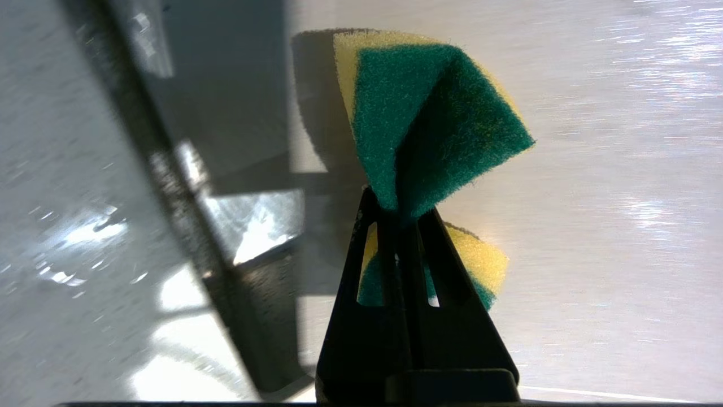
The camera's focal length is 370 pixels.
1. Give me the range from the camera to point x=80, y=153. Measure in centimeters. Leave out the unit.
18.3
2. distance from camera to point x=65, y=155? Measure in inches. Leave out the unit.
7.1
